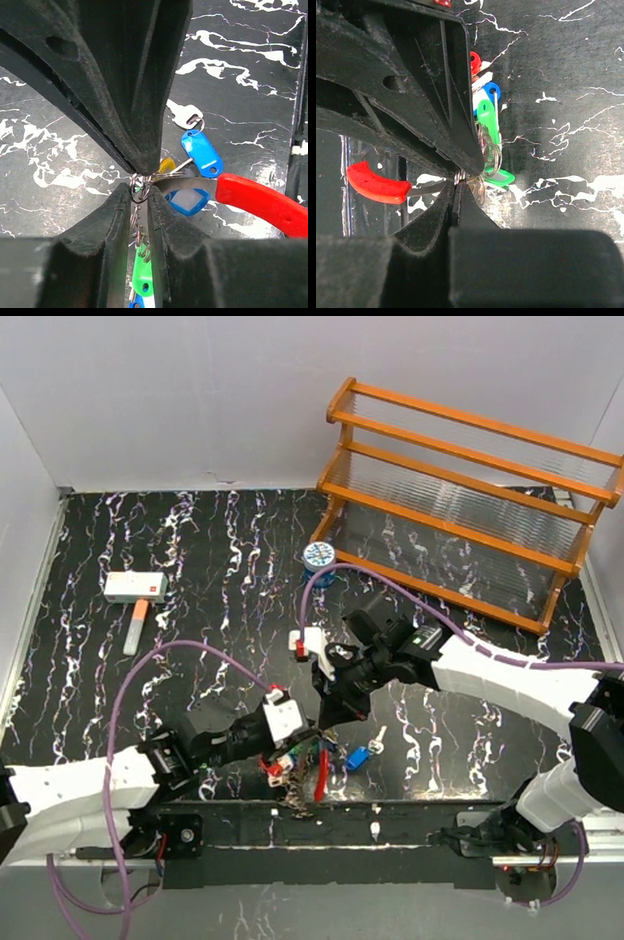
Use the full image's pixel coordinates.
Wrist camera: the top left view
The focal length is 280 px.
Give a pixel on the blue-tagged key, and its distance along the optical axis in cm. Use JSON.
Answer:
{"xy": [201, 153], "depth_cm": 24.1}

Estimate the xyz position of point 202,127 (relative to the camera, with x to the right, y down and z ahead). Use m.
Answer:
(0.043, -0.023, 0.248)

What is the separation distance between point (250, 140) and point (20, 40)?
214mm

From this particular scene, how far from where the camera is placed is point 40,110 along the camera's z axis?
285mm

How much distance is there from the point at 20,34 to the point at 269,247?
0.072 m

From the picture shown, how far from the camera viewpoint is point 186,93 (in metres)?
0.275

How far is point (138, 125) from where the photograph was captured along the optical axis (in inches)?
4.47

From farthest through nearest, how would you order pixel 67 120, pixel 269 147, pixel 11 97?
pixel 11 97 → pixel 67 120 → pixel 269 147

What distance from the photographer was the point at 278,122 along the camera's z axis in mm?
252

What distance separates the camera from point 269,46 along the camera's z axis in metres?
0.289

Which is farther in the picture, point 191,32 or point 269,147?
point 191,32

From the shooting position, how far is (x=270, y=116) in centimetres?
25.5

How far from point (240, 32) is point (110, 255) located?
0.992ft

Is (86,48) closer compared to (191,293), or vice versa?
(191,293)

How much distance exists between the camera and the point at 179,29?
111mm

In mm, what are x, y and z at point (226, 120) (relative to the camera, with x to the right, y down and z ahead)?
(66, -31, 258)

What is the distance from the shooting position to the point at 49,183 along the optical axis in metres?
0.248
